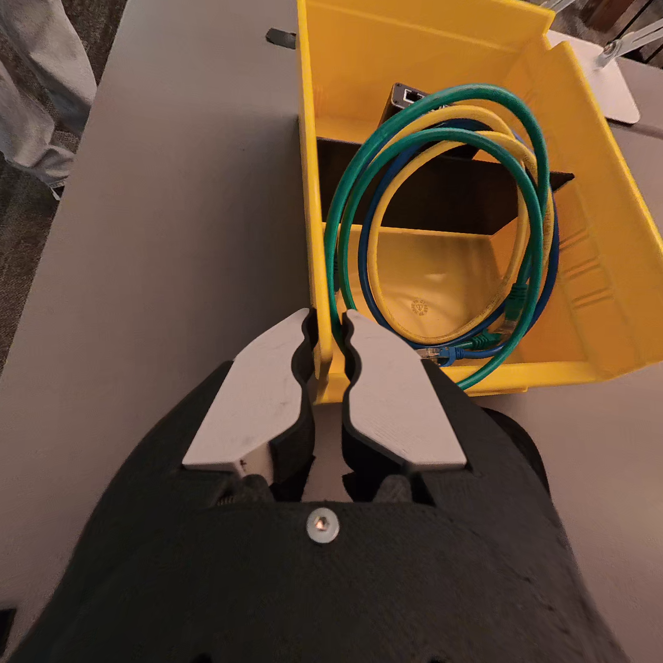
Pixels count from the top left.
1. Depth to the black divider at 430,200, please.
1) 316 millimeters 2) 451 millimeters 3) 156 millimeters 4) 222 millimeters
4
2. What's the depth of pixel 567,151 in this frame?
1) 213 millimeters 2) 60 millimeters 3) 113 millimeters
1
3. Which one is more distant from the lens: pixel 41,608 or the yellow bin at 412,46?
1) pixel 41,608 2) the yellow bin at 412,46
2
